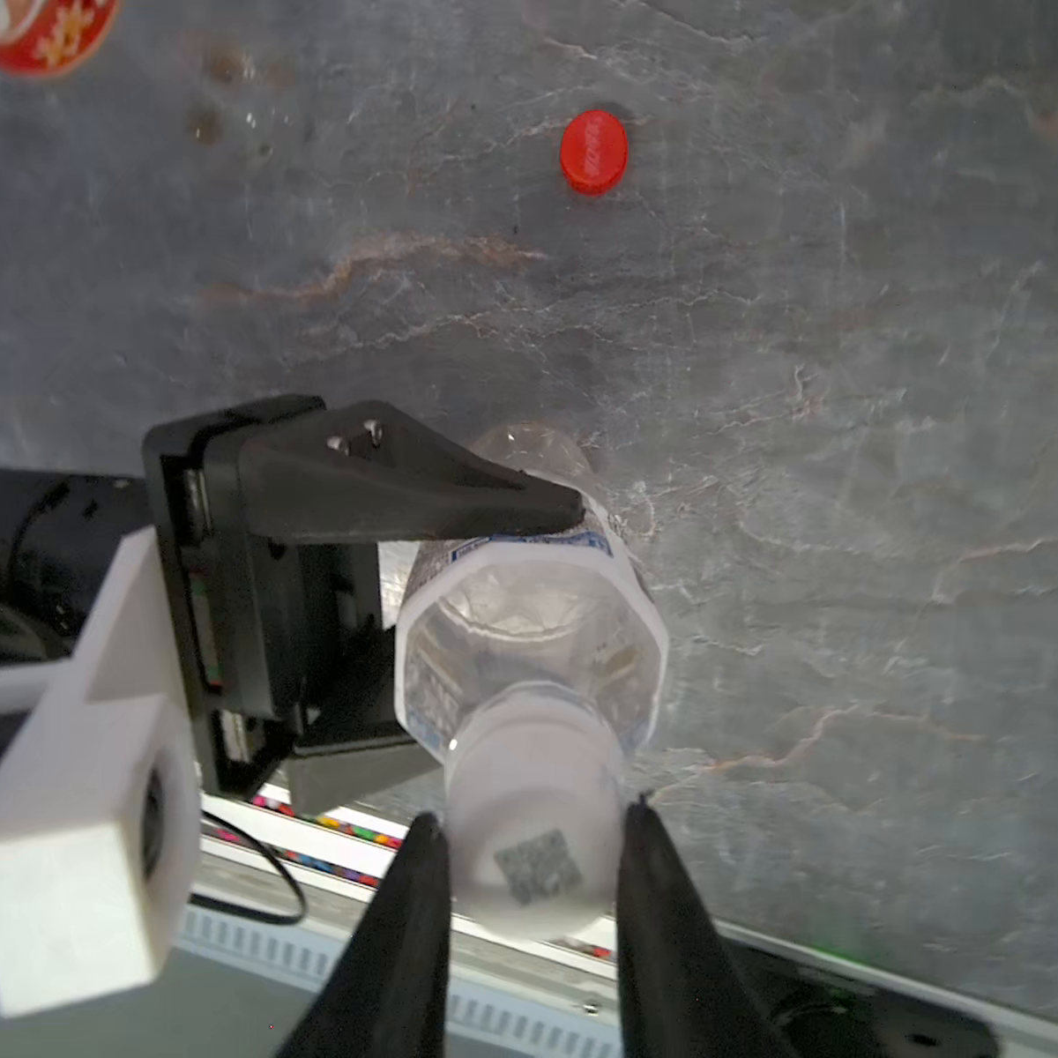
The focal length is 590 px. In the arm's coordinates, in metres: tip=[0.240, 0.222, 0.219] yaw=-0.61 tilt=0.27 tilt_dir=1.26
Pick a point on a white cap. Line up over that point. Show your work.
White cap: at (535, 852)
Spot straight below the gripper: (529, 852)
Offset right in the image ≈ 0.002 m
Offset up in the image ≈ 0.006 m
Image right, in the arm's axes = (cos(yaw), sin(yaw)) = (cos(-0.61), sin(-0.61)) = (0.820, -0.573)
Image up, in the arm's axes = (-sin(yaw), cos(yaw)) = (0.573, 0.820)
Move = offset right * image right + offset up * image up = 0.002 * (0.820, -0.573) + 0.006 * (0.573, 0.820) = (0.005, 0.004) m
New position = tip + move = (0.240, 0.222) + (0.005, 0.004) = (0.245, 0.226) m
Distance to move = sqrt(0.005^2 + 0.004^2) = 0.006 m
Lined up already (within 0.02 m)? 0.006 < 0.02, so yes
